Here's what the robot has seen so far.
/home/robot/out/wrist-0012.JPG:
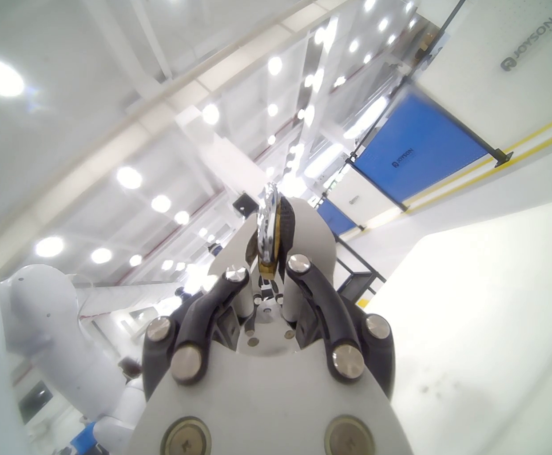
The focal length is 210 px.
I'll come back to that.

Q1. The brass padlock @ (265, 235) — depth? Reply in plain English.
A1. Looking through the camera, the brass padlock @ (265, 235) is about 0.10 m away.

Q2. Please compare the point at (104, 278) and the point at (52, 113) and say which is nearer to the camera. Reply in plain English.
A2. Comparing the point at (104, 278) with the point at (52, 113), the nearer to the camera is the point at (52, 113).

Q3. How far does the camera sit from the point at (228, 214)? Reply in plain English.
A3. The distance between the camera and the point at (228, 214) comes out to 5.45 m.

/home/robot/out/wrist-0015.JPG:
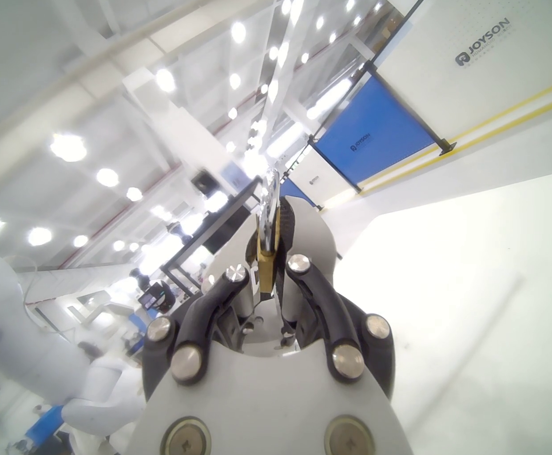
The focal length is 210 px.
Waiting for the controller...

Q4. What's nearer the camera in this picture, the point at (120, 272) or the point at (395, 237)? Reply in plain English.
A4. The nearer to the camera, of the point at (120, 272) and the point at (395, 237), is the point at (395, 237).

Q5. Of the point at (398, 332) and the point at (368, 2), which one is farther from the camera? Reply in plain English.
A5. Comparing how far the point at (368, 2) and the point at (398, 332) are from the camera, the farther is the point at (368, 2).

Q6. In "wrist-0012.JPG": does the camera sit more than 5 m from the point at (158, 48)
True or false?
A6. false

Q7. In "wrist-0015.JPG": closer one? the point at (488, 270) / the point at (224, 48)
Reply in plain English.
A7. The point at (488, 270) and the point at (224, 48) differ in depth, and the closer of them is the point at (488, 270).

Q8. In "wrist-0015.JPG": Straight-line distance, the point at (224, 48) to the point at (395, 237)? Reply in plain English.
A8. distance from the point at (224, 48) to the point at (395, 237) is roughly 3.84 m

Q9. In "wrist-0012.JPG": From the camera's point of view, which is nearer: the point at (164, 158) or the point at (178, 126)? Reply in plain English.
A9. Of the two, the point at (164, 158) and the point at (178, 126), the one nearest the camera is the point at (178, 126).

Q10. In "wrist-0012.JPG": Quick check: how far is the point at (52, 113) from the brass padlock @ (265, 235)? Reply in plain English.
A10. The distance separating the point at (52, 113) and the brass padlock @ (265, 235) is roughly 2.96 m.

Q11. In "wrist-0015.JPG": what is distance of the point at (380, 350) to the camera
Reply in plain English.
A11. Relative to the camera, the point at (380, 350) sits at a depth of 0.07 m.

